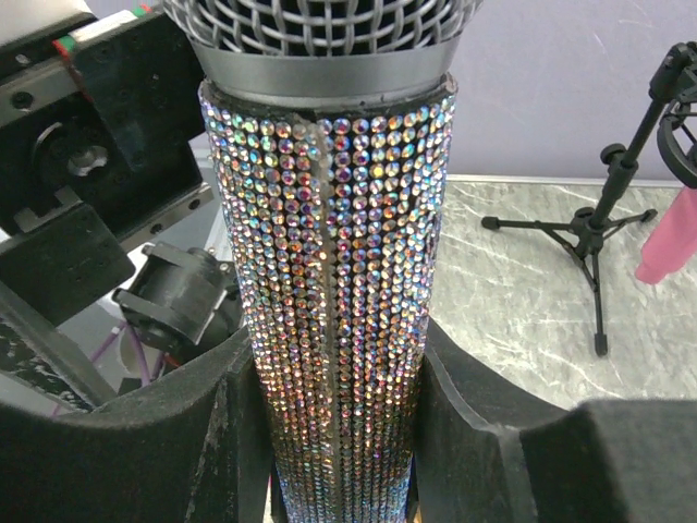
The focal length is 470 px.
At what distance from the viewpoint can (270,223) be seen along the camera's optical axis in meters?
0.071

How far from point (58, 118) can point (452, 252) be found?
0.458 m

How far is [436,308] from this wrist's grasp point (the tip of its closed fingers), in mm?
386

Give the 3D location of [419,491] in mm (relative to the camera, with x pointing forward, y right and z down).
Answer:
(117, 18, 57)

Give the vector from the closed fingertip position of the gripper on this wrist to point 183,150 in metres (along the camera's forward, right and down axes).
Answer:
(0.047, -0.067, -0.064)

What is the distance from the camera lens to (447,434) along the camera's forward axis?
7.8cm

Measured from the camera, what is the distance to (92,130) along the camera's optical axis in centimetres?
16.6

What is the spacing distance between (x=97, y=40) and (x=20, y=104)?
1.15 inches

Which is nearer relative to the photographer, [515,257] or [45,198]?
[45,198]

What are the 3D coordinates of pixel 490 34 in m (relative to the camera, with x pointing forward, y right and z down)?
(0.484, 0.148, -0.236)

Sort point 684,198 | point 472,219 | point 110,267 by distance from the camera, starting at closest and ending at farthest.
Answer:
1. point 110,267
2. point 684,198
3. point 472,219

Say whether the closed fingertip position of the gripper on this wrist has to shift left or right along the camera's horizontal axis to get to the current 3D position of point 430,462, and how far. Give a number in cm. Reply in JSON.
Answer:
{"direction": "right", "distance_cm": 1.8}

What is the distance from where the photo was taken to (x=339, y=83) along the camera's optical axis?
0.061 metres

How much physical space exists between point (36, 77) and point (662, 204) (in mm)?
627

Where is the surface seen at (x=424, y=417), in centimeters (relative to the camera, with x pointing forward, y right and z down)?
(10.7, 1.7, 3.5)

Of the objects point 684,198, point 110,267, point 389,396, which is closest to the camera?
point 389,396

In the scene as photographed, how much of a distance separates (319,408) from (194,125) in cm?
13.1

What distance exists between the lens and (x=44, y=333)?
15.1cm

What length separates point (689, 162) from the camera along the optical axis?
0.882 feet

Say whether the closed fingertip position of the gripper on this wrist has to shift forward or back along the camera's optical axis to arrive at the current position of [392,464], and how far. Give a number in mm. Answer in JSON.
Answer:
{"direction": "back", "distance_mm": 47}

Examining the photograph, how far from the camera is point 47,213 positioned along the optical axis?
17.1 cm

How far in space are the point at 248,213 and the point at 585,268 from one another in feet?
1.703

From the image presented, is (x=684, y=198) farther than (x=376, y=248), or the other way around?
(x=684, y=198)

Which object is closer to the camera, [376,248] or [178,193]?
[376,248]

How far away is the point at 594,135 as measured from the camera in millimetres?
571

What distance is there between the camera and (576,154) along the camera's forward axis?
1.966 feet
